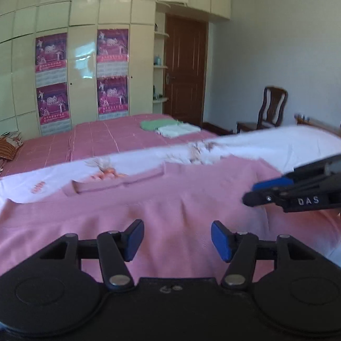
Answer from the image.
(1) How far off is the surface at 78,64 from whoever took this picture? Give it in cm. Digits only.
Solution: 182.3
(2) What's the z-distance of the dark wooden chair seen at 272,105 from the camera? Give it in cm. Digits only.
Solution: 217.1
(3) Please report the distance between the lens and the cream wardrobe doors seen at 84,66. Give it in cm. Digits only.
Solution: 186.7
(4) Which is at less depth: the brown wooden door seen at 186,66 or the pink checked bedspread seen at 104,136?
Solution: pink checked bedspread
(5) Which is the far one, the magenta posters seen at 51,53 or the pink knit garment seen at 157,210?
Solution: magenta posters
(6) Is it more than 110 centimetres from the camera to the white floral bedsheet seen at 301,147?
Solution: No.
